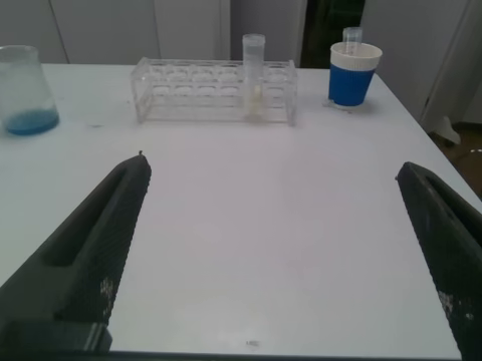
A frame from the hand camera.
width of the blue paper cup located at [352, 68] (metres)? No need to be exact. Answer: 0.06 m
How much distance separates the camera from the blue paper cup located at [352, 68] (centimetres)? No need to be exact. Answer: 49 cm
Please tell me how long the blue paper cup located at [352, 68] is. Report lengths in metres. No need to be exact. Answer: 0.09 m
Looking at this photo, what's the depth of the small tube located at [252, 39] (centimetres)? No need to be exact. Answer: 45 cm
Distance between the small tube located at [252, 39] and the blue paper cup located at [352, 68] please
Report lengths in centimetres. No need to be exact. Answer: 16 cm
